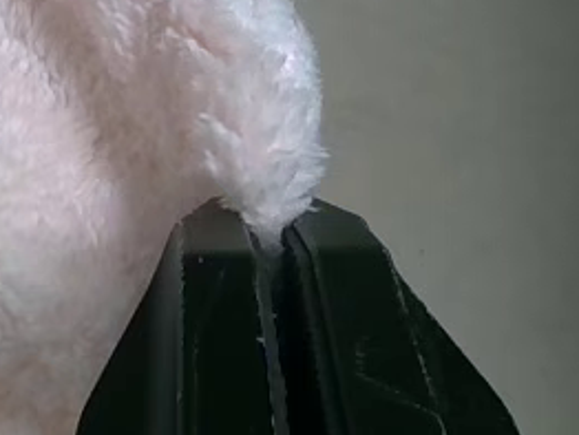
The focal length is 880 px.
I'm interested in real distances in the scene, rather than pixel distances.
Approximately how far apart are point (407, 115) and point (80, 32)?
6.7 cm

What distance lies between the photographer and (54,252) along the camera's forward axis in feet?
0.328

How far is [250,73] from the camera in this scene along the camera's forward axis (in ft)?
0.293

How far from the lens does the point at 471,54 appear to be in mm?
159

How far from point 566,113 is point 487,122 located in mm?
15

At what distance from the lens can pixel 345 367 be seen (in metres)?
0.070

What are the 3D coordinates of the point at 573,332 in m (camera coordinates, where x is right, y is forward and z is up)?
(0.046, 0.151, -0.019)

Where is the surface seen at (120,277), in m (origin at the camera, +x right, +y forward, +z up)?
(-0.019, 0.099, -0.007)

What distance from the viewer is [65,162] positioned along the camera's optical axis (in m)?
0.103

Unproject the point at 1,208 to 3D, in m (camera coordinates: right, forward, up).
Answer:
(-0.034, 0.101, 0.001)

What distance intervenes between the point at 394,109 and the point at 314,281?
8.0 cm

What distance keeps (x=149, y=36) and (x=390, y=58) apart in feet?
0.223

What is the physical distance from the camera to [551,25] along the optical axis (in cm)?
16.4

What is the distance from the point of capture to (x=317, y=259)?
0.079 metres

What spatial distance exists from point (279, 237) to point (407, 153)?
68 mm

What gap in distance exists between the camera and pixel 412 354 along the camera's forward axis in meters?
0.072

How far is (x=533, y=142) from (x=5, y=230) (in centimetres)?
9.6

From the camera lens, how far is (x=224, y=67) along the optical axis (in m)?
0.090
